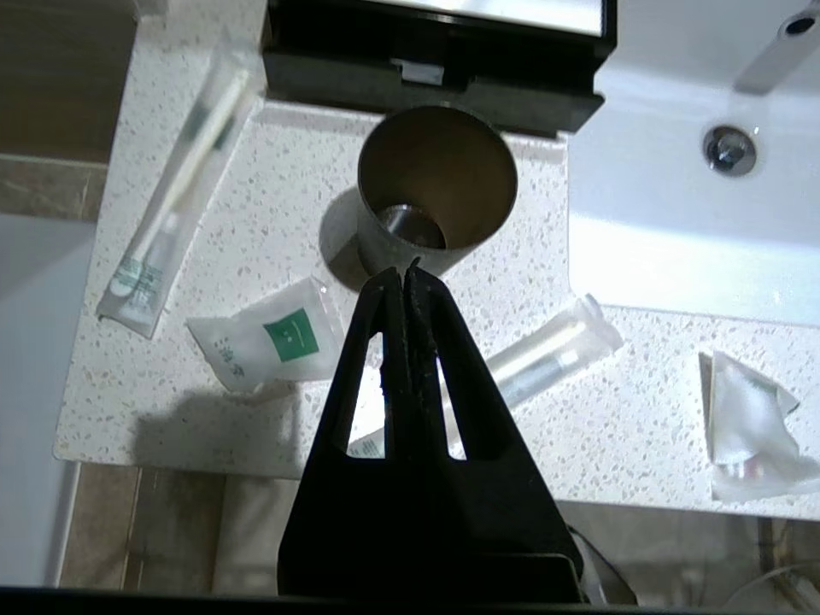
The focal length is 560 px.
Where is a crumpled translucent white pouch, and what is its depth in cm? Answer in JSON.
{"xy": [750, 432], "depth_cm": 34.7}
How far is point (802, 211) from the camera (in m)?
0.559
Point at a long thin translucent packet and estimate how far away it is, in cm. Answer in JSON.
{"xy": [177, 192], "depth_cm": 35.2}
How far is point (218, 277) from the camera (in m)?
0.357
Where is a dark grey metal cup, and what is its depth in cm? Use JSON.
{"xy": [436, 184], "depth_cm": 33.7}
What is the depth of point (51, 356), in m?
0.562
